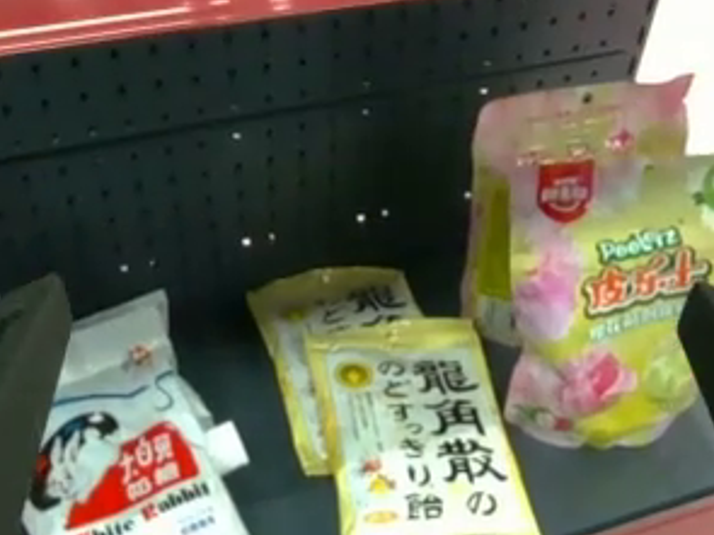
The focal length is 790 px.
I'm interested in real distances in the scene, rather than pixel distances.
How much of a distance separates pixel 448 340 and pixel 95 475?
275 millimetres

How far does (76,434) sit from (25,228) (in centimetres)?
15.7

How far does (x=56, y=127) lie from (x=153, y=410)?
0.198 meters

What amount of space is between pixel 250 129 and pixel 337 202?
0.331ft

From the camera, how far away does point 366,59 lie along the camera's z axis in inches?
23.10

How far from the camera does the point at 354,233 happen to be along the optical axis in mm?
671

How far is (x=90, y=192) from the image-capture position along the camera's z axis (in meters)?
0.562

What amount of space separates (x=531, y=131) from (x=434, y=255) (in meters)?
0.191

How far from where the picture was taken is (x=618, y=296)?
510 millimetres

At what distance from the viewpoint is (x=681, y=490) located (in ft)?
1.776

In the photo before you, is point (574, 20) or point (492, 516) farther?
point (574, 20)

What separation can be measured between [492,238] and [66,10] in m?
0.423

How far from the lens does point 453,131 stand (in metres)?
0.652

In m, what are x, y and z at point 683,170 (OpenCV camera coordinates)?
(0.198, -0.058, 0.499)

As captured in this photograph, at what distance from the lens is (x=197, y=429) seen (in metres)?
0.516

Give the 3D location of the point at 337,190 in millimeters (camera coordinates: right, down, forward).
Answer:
(-16, -60, 641)

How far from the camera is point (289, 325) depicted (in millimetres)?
622

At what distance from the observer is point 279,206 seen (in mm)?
629

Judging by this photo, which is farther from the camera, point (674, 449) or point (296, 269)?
point (296, 269)

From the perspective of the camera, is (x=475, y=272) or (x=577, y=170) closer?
(x=577, y=170)

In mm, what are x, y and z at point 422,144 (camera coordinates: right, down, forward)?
(51, -96, 646)
